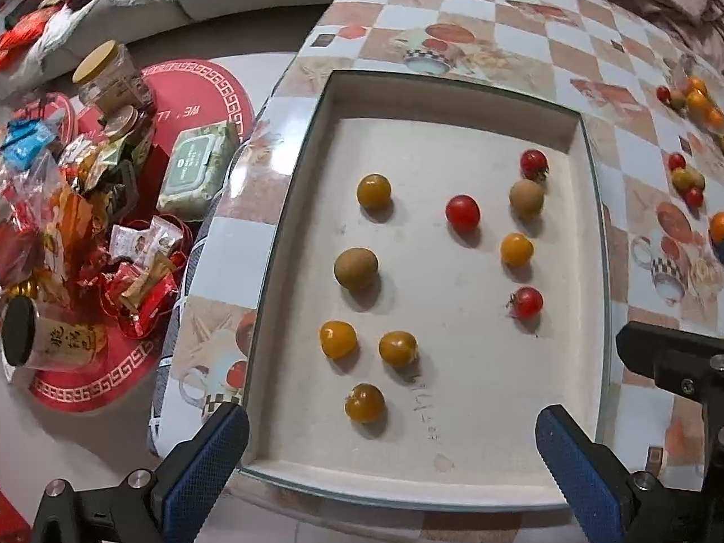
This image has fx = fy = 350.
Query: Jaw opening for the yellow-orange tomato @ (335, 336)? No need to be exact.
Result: 0.02 metres
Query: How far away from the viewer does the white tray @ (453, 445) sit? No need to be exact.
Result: 0.20 metres
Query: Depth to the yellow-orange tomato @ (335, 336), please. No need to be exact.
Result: 0.20 metres
